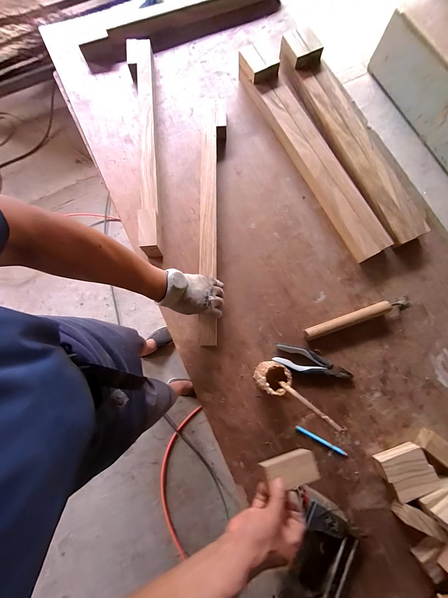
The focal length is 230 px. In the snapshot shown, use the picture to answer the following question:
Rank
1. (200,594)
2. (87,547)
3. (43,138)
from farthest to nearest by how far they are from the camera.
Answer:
1. (43,138)
2. (87,547)
3. (200,594)

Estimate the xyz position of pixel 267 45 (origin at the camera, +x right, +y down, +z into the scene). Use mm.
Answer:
(155, -902, 814)

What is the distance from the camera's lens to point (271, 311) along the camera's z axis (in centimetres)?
61.8

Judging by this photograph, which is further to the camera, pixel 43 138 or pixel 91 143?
pixel 43 138

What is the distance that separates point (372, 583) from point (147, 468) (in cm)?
113.8

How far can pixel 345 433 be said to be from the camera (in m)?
0.560

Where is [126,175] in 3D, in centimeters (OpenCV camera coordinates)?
(-30.0, -38.0, 70.5)

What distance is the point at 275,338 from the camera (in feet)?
1.971

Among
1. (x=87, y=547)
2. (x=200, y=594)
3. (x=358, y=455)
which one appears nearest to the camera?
(x=200, y=594)

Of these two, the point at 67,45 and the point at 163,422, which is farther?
the point at 163,422

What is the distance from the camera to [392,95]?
5.758 feet

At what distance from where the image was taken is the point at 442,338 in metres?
0.612

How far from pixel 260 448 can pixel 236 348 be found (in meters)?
0.239

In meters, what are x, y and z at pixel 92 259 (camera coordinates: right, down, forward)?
(-0.198, -0.059, 0.343)

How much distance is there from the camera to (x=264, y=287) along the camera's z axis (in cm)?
63.1

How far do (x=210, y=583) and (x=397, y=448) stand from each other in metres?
0.503

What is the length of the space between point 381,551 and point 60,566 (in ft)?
5.149

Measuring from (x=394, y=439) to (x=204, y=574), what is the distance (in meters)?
0.514

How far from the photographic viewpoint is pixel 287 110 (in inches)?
27.79

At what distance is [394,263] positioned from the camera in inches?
25.30

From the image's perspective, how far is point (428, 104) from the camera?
62.45 inches

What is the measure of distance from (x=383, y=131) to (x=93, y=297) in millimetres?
2414

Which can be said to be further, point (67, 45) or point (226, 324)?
point (67, 45)
